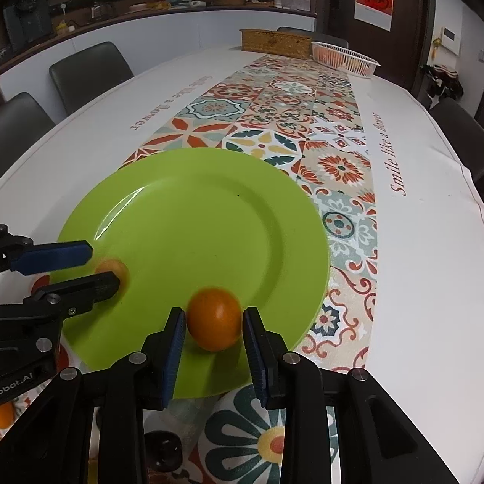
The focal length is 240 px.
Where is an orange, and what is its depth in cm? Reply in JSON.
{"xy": [213, 319], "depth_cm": 10.8}
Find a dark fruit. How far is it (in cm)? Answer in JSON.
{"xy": [164, 450], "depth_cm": 9.4}
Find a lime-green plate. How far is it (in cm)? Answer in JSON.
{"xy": [203, 225], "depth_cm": 19.2}
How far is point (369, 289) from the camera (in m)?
0.157
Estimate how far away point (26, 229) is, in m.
0.218
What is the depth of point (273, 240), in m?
0.175
